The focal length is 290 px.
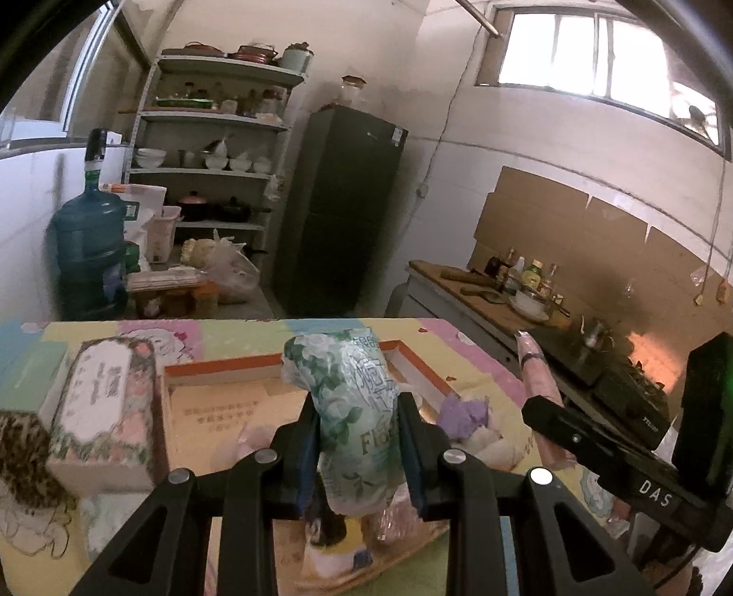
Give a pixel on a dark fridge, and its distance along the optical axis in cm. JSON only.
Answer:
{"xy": [346, 212], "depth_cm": 186.6}

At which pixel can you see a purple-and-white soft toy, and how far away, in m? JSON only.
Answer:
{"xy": [464, 416], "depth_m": 0.262}

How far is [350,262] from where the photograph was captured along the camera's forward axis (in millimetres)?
2074

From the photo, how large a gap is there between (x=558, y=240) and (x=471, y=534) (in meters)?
1.489

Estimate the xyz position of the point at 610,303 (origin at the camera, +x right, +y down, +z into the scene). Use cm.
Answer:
(107.9, -0.5, 95.9)

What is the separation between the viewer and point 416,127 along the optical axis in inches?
76.90

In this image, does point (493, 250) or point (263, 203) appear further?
point (263, 203)

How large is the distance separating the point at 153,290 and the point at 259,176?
1.176 meters

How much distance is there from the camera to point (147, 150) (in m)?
1.207

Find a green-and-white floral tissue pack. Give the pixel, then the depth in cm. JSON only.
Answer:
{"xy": [350, 412], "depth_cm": 9.4}

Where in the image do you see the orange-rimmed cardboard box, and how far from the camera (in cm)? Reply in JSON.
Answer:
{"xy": [212, 369], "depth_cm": 25.1}

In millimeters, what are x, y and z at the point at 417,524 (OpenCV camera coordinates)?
(37, 156, 156)

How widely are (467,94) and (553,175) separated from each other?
0.889 meters

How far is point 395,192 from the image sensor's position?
2150 millimetres

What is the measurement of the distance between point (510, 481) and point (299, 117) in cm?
234.1

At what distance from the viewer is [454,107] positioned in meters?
1.659

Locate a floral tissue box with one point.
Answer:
(103, 407)

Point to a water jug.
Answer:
(89, 250)

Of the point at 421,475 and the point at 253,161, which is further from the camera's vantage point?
the point at 253,161

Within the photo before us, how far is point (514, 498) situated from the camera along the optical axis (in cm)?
5.9

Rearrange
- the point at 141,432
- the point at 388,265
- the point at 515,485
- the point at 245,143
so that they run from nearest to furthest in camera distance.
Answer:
1. the point at 515,485
2. the point at 141,432
3. the point at 245,143
4. the point at 388,265

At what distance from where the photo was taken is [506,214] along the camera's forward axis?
4.638ft

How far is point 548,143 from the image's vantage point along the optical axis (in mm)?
1181
